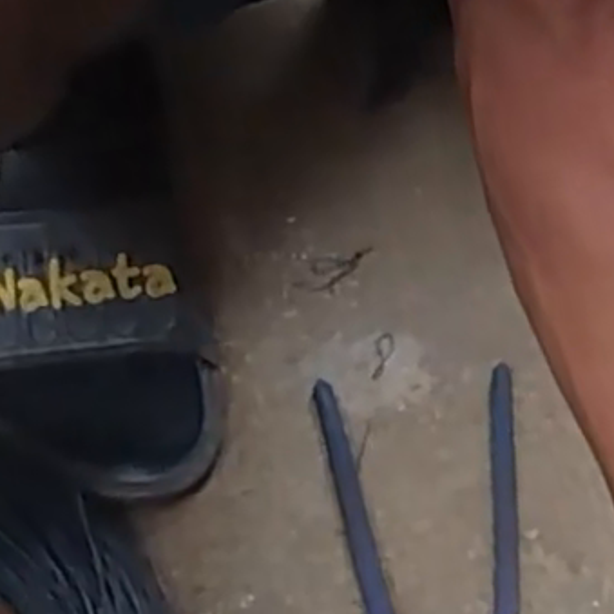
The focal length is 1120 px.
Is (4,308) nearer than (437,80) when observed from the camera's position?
Yes

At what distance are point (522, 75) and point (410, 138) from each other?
258 millimetres

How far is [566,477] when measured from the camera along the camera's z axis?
51.1cm

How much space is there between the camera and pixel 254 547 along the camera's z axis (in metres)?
0.496

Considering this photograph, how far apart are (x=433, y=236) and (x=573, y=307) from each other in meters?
0.229

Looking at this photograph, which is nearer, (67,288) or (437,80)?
(67,288)

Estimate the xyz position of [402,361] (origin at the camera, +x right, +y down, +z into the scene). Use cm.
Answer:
(4.7, 2.6, 54.1)

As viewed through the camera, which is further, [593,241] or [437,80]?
[437,80]

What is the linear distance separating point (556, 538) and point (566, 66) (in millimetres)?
238

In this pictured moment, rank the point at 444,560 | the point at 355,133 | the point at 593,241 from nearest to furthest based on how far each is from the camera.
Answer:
the point at 593,241
the point at 444,560
the point at 355,133

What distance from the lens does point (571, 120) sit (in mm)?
344

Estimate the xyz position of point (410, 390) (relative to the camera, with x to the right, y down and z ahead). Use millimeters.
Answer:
(50, 40, 534)

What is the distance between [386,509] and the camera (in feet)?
1.656

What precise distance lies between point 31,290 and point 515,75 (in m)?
0.253

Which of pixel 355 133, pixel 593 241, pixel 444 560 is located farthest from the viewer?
pixel 355 133

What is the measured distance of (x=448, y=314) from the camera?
0.558 meters

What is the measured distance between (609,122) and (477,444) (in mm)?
216

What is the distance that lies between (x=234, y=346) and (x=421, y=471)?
110 millimetres

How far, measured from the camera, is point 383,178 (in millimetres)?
596

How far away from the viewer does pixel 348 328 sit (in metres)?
0.554

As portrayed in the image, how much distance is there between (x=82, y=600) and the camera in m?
0.428

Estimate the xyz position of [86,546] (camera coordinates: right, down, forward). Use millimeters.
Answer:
(-88, 96, 445)

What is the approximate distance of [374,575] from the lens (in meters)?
0.478
